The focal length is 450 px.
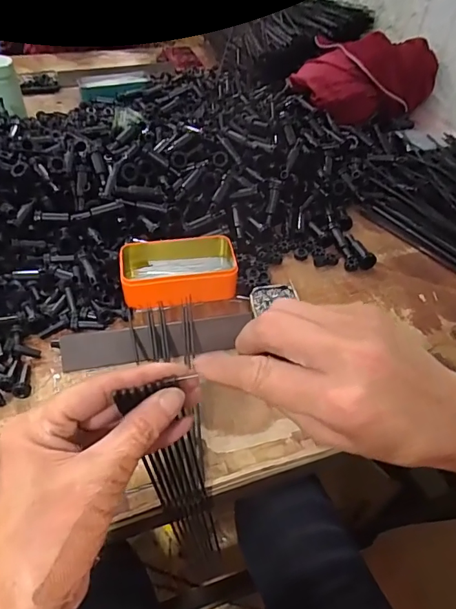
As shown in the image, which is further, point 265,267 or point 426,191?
point 426,191

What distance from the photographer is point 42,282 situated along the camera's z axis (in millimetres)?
565

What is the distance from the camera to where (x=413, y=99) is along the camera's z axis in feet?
2.683

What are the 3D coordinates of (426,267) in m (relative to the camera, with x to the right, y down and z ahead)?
(0.277, -0.052, 0.634)

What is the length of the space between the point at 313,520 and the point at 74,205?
493 millimetres

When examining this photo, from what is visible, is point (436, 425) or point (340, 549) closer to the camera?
point (436, 425)

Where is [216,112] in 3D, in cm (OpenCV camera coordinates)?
(-2.0, -33.7, 79.7)

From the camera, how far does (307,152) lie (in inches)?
27.52

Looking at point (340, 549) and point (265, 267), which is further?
point (265, 267)

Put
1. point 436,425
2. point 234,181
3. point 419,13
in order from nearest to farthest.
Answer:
1. point 436,425
2. point 234,181
3. point 419,13

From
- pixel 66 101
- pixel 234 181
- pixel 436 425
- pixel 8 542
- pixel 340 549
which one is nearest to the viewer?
pixel 8 542

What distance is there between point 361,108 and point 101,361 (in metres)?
0.612

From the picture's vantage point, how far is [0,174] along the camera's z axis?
62.2cm

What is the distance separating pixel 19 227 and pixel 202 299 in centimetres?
25.8

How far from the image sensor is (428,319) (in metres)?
0.570

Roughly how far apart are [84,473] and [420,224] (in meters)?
0.602

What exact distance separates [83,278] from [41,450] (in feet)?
1.200

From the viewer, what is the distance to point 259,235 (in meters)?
0.639

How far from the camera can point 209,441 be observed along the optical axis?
45.5 cm

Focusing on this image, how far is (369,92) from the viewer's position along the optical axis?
766 mm

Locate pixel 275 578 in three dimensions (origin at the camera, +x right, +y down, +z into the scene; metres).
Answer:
(0.049, 0.282, 0.468)

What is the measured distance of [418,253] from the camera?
641 millimetres

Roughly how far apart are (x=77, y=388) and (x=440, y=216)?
0.590 metres
